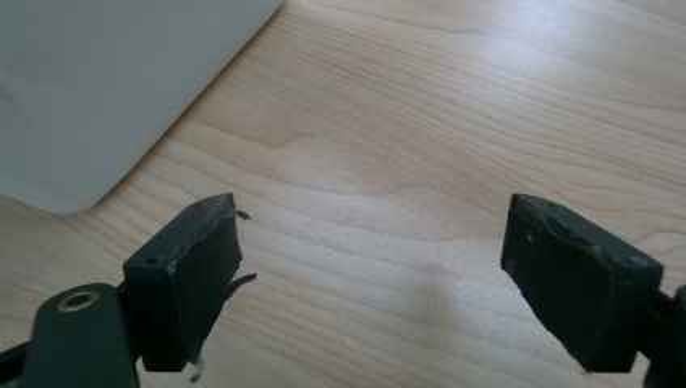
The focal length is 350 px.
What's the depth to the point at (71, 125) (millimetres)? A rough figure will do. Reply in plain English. 114 mm, roughly.
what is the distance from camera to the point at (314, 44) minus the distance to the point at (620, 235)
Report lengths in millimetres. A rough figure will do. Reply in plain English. Roughly 39 mm.
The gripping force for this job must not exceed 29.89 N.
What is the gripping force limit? The gripping force limit is 29.89 N.
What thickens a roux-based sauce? flour cooked in fat
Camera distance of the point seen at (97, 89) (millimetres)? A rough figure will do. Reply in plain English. Close to 116 mm.
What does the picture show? Two dark gripper fingers are held apart over a light wood-grain surface, with a pale object at the upper left.
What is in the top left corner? a pale, smooth object with a rounded corner
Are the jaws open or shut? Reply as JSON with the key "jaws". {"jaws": "open"}
